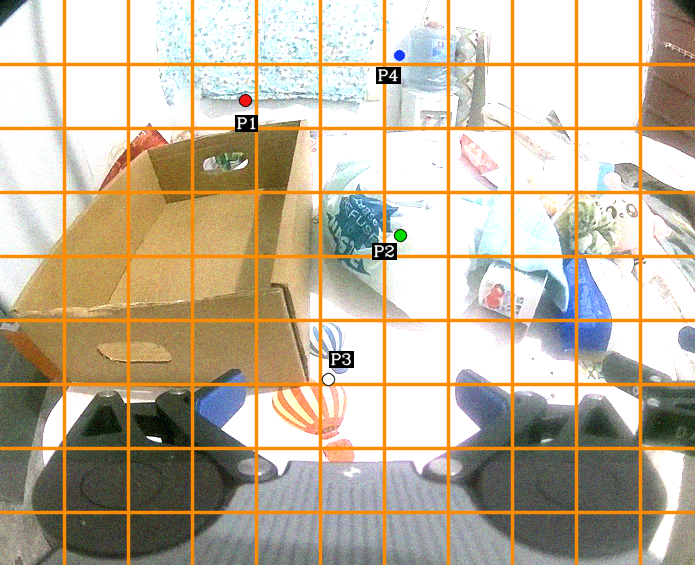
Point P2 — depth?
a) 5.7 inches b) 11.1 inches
b
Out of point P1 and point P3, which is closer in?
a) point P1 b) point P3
b
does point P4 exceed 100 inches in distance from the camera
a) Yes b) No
b
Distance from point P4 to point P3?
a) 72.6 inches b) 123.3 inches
a
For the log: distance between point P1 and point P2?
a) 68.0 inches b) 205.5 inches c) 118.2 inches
a
